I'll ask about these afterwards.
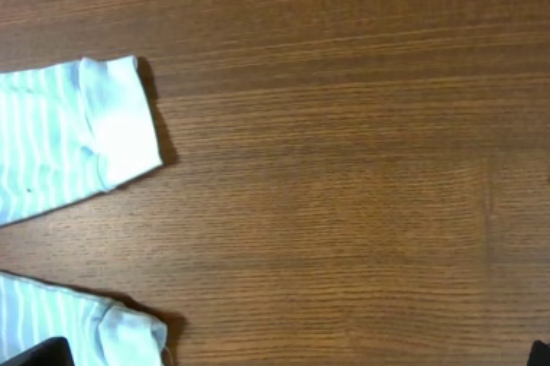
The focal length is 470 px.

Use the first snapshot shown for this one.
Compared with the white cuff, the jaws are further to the right in the image.
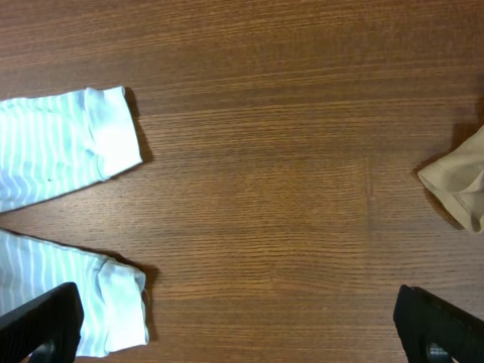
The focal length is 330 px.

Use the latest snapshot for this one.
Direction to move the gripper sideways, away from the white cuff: right.
